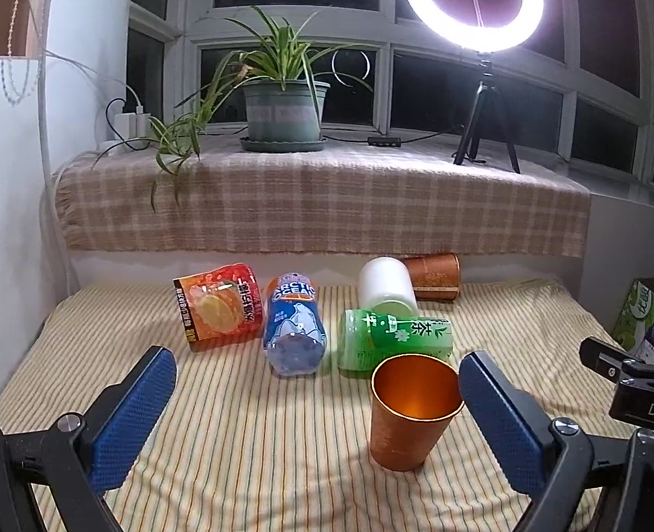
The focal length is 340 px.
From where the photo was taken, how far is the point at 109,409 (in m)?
0.069

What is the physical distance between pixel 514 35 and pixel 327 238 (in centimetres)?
48.5

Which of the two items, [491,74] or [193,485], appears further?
[491,74]

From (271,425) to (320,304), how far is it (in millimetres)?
218

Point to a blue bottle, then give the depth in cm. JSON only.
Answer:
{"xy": [294, 329], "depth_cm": 32.3}

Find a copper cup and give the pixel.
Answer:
[410, 412]

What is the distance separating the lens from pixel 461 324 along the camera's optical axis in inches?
17.47

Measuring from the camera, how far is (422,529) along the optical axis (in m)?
0.193

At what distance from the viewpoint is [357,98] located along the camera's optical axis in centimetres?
111.1

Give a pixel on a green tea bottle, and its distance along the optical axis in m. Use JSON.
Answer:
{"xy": [394, 337], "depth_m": 0.334}

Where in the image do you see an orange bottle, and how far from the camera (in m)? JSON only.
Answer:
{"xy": [222, 312], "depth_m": 0.361}

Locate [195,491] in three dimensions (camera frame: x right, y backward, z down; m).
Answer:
(-0.102, -0.213, 0.181)

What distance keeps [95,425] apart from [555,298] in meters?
0.618

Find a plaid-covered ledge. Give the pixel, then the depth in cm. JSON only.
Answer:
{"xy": [313, 204], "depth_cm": 45.9}

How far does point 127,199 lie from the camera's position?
1.396 feet

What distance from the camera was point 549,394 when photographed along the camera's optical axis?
0.312 metres

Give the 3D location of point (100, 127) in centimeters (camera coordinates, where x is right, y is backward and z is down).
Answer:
(-44.9, -52.8, -27.3)

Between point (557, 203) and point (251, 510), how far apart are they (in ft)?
1.993

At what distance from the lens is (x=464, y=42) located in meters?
0.456

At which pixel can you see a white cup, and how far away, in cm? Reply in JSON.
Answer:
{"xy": [385, 284], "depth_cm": 40.2}

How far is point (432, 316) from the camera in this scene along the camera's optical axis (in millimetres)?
463

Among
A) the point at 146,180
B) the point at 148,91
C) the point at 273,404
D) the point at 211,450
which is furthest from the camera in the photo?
the point at 148,91

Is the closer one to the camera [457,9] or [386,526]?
[386,526]
